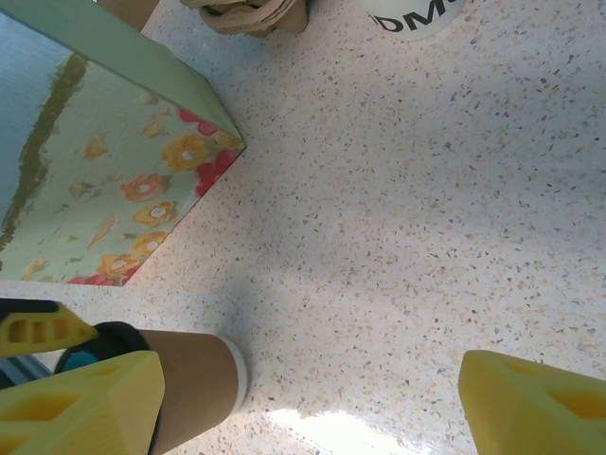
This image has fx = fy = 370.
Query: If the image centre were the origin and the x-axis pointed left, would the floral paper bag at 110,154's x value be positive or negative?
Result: positive
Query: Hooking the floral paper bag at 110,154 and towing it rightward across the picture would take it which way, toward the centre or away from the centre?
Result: toward the centre
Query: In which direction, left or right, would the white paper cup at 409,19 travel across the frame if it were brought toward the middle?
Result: left
